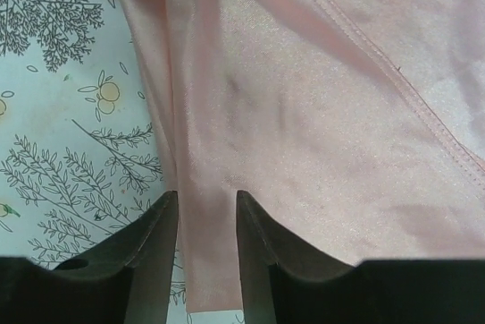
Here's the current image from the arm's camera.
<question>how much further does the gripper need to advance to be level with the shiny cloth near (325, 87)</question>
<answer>5.6 centimeters</answer>
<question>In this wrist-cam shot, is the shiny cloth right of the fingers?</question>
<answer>yes</answer>
